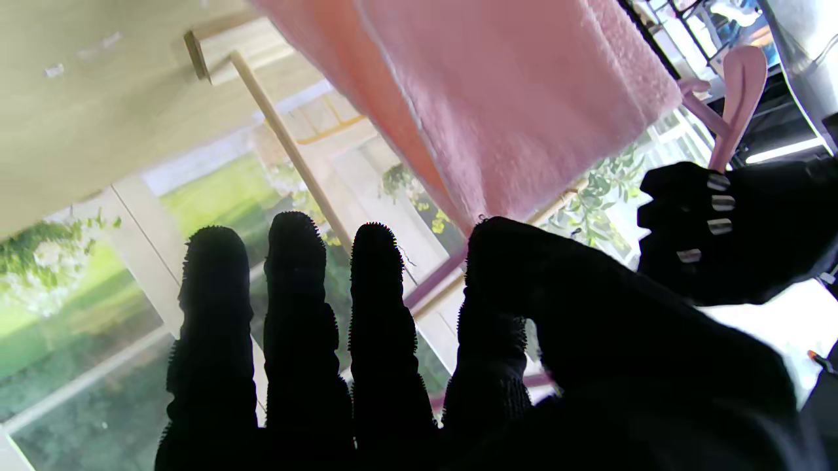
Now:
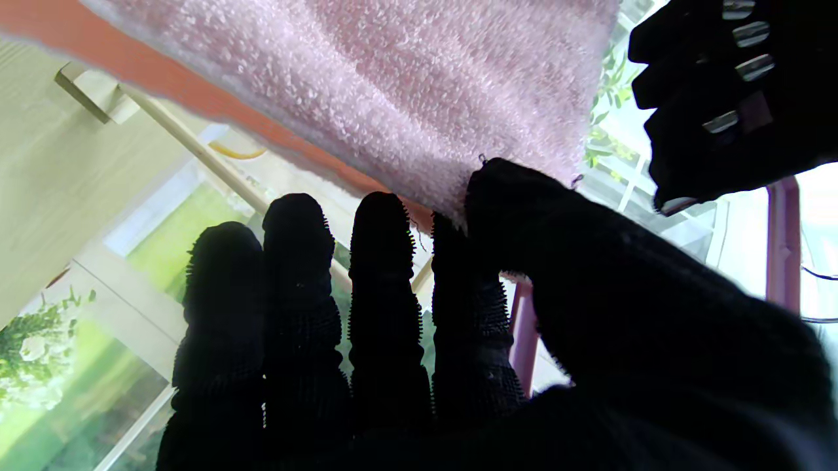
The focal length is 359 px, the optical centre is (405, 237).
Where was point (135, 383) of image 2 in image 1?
[131, 315]
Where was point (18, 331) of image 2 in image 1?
[39, 234]
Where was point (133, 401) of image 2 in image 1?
[125, 331]
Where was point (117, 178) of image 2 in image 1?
[184, 126]
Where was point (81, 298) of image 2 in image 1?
[106, 222]
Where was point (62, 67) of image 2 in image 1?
[196, 28]
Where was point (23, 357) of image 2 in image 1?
[36, 259]
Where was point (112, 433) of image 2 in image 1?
[96, 355]
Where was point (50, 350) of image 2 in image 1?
[62, 260]
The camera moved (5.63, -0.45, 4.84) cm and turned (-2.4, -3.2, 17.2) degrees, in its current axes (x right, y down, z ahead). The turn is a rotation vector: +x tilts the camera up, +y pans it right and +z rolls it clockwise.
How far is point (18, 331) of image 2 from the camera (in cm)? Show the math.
Match in image 1: (39, 234)
Lens distortion: too large to triangulate
Depth by eye ≈ 46.2 cm
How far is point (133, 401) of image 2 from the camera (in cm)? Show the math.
Match in image 1: (125, 331)
Lens distortion: small
With the camera's turn undone = (125, 331) rotated by (2.4, 3.2, -17.2) degrees = (195, 383)
Parallax in x = 195 - 133 = 62 px
Pixels from centre = 195 - 405 = -210 px
Depth = (focal length * move right - pixels from centre * move ahead) / parallax = (359 * 5.63 - (-210) * 4.84) / 62 = (2021.17 - (-1016.4)) / 62 = 3037.57 / 62 = 49.0 cm
